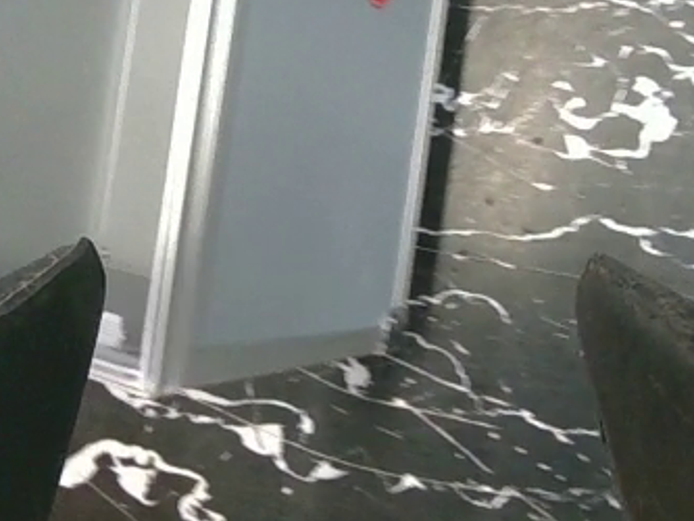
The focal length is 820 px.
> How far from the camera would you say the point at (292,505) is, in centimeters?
Maybe 34.6 cm.
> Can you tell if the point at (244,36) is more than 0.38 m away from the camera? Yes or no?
No
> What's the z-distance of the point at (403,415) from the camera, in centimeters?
Close to 33.3 cm.
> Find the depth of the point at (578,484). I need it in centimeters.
It's about 31.8 cm away.
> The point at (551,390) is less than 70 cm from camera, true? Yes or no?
Yes
